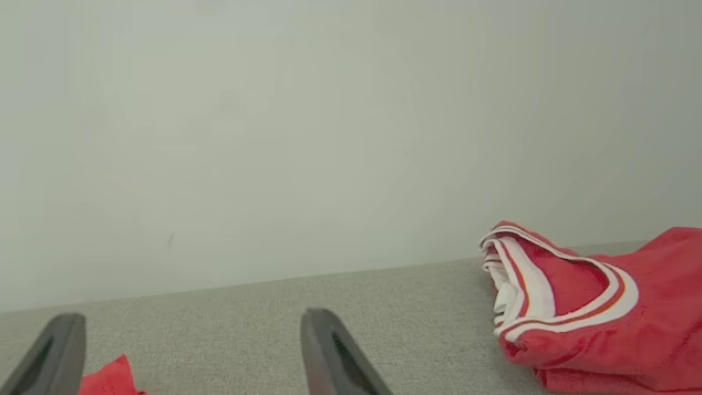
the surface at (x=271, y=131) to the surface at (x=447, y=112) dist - 18.1 cm
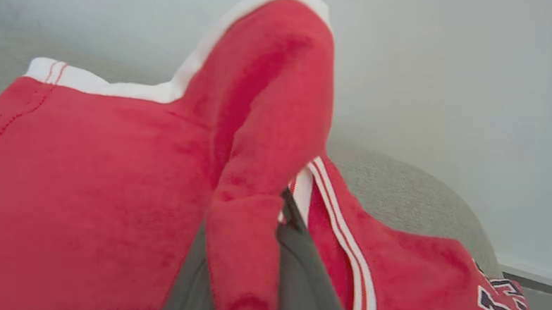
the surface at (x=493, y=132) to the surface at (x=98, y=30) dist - 48.1 cm
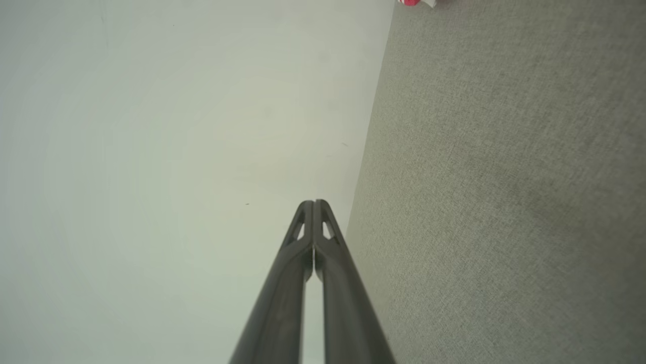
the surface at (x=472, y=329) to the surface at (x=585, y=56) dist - 17.0 cm
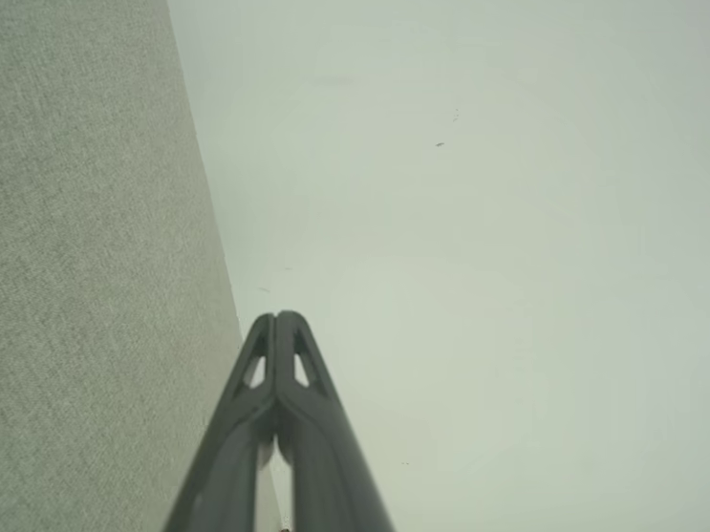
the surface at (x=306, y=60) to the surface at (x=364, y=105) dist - 6.7 cm
